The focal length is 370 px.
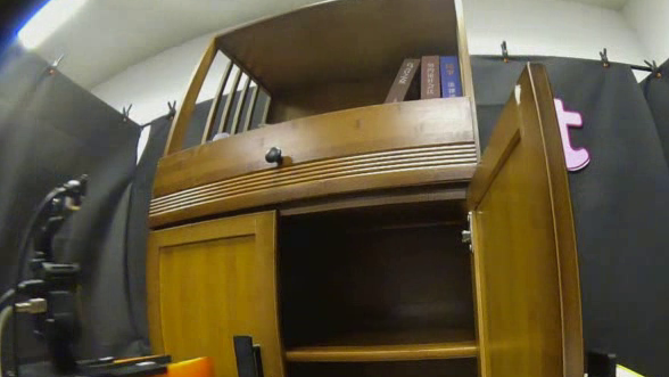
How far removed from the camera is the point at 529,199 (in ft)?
0.628

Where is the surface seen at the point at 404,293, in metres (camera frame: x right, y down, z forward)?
(0.151, 0.260, 0.756)

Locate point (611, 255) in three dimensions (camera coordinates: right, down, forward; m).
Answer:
(0.753, 0.174, 0.771)

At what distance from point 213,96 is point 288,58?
745mm

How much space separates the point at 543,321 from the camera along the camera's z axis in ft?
0.521

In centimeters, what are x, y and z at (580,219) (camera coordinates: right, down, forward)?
(68.0, 6.7, 84.8)

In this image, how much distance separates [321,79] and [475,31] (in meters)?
0.866

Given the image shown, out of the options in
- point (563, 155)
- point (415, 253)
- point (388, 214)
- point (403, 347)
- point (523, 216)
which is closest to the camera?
point (563, 155)

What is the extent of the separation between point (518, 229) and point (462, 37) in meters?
0.553

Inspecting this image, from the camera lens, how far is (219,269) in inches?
22.09

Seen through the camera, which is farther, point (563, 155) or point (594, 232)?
point (594, 232)

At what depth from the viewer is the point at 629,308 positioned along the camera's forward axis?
0.690 meters

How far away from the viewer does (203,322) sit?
0.543 meters

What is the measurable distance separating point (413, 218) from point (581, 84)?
92.8 cm

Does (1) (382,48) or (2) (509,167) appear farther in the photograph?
(1) (382,48)

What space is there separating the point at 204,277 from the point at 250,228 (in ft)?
0.411

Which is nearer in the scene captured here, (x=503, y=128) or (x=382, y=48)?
(x=503, y=128)

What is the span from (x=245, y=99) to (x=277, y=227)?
0.643 m

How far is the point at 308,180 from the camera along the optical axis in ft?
1.810

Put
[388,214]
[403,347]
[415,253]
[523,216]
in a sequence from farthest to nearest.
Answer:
[415,253] > [388,214] > [403,347] > [523,216]

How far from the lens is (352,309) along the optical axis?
79.1 cm

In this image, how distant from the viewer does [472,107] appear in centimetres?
51.2

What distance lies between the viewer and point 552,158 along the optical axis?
0.161 meters
